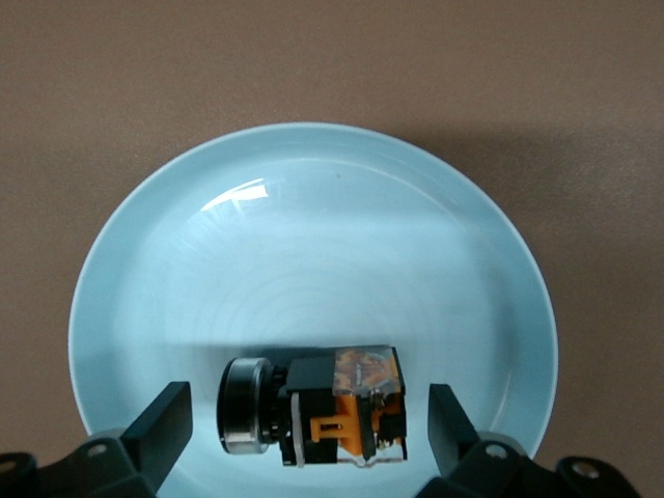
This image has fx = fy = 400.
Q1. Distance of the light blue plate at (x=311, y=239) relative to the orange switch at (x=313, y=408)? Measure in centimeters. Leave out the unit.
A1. 6.1

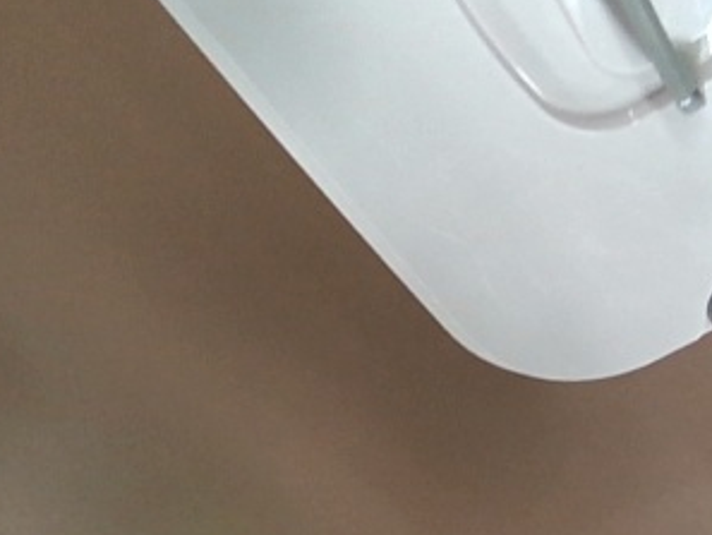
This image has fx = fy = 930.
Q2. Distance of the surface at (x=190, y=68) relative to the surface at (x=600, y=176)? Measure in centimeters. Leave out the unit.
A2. 22.1

